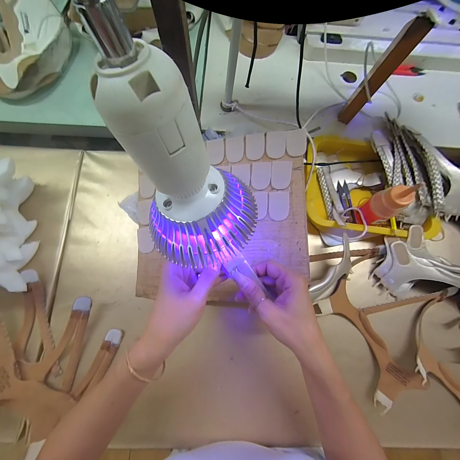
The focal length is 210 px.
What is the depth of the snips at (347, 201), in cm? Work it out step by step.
Endpoints: (339, 180), (351, 222)
Actual size ≈ 9.1 cm
Size in the image = √((351 - 339)² + (222 - 180)²) = 44 px
Depth = focal length · actual size / size in the image = 210 · 9.1 / 44 = 43.4 cm
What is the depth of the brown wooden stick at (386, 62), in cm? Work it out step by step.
Endpoints: (428, 16), (338, 118)
Actual size ≈ 24.3 cm
Size in the image = √((428 - 338)² + (118 - 16)²) = 136 px
Depth = focal length · actual size / size in the image = 210 · 24.3 / 136 = 37.5 cm
